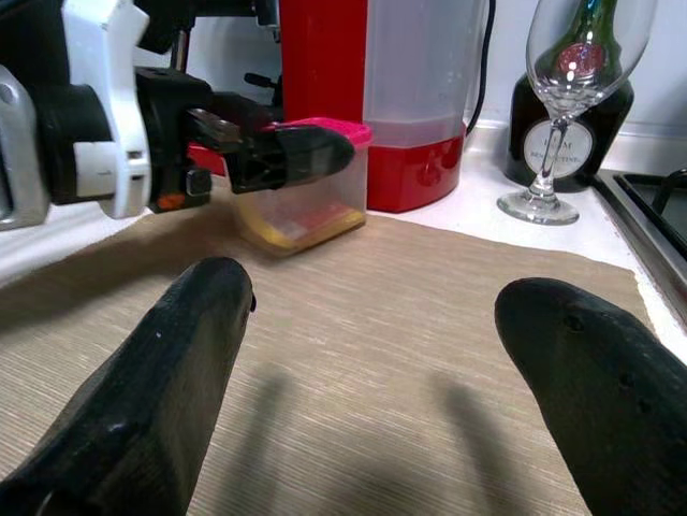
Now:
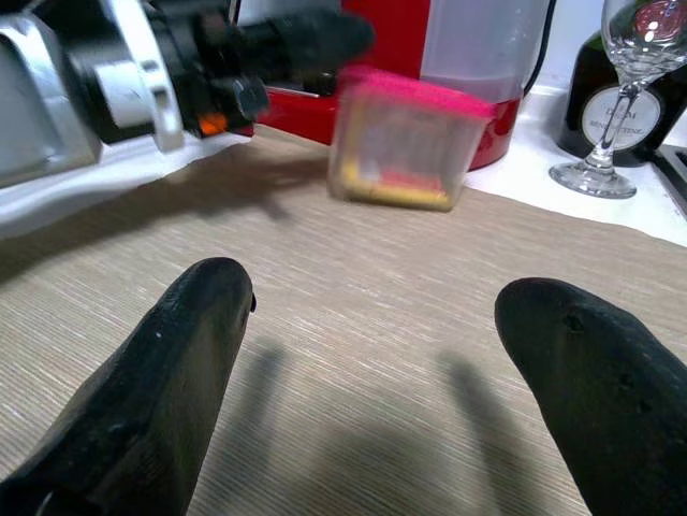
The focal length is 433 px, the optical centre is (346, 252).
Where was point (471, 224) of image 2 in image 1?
[421, 261]
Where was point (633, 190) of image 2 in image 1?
[576, 216]
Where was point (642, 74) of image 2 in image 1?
[568, 109]
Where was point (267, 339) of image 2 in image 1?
hidden
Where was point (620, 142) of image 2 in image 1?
[561, 170]
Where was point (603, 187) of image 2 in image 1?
[549, 215]
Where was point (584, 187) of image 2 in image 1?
[531, 216]
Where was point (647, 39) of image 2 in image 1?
[569, 78]
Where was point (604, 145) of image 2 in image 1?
[544, 174]
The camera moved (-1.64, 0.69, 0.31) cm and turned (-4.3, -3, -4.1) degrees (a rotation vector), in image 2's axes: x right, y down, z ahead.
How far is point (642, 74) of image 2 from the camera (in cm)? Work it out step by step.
Same point in image 1: (568, 109)
Lens distortion: small
Without the rotation = (568, 109) rotated by (4.3, 3, 4.1) degrees = (616, 85)
Disparity in x = 616 − 642 = -26 px
Pixels from centre = 616 − 346 = 270 px
Depth = (focal length × move right − pixels from centre × move ahead) ÷ disparity = (433 × (-1.64) − 270 × 0.31) ÷ (-26) = (-710.12 − 83.7) ÷ (-26) = -793.82 ÷ (-26) = 30.5 cm
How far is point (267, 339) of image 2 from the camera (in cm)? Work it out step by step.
Same point in image 1: hidden, so can't triangulate
Depth by eye ≈ 17.5 cm
